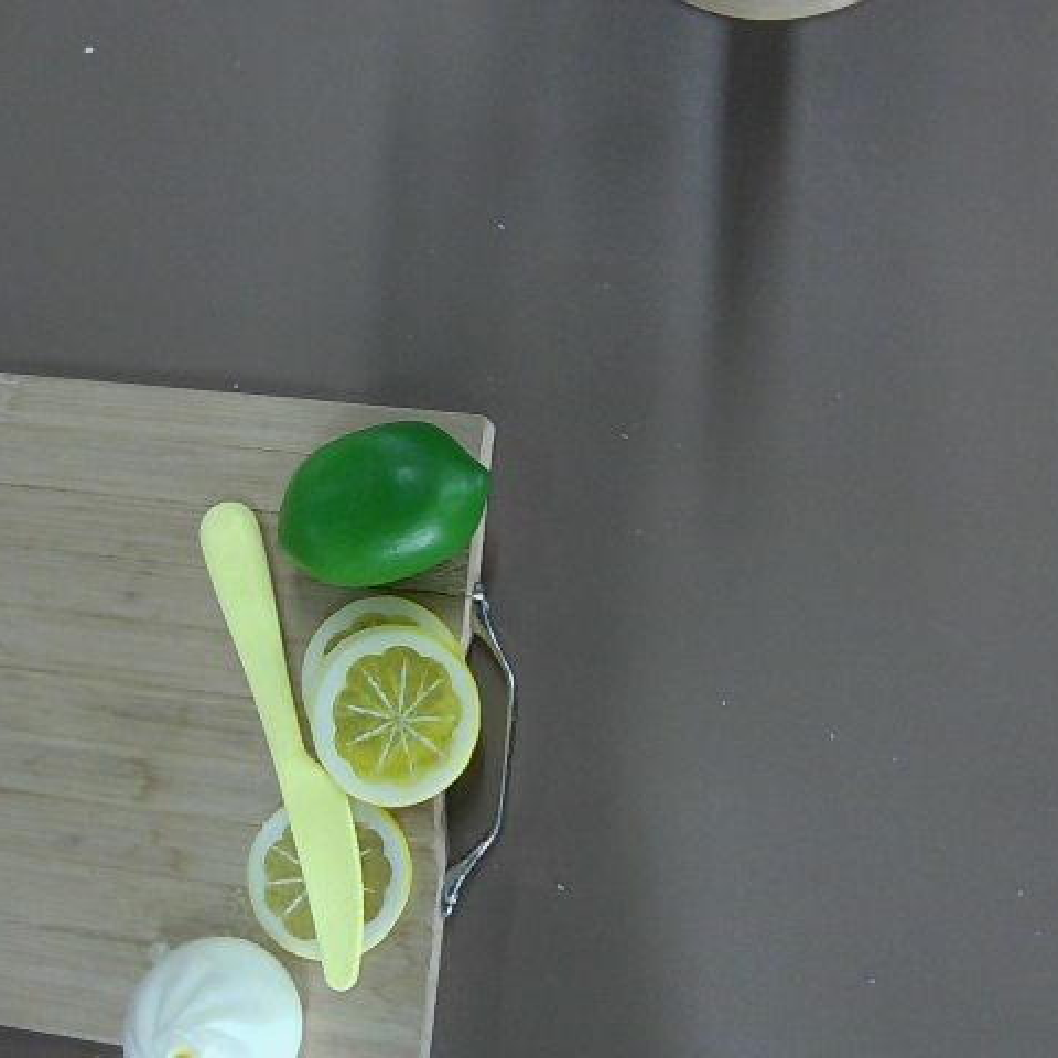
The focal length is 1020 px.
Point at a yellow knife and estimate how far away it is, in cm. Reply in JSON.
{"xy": [320, 810], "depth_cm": 35.1}
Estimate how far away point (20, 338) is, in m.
0.399
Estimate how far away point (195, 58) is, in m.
0.398
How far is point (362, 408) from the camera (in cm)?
36.9
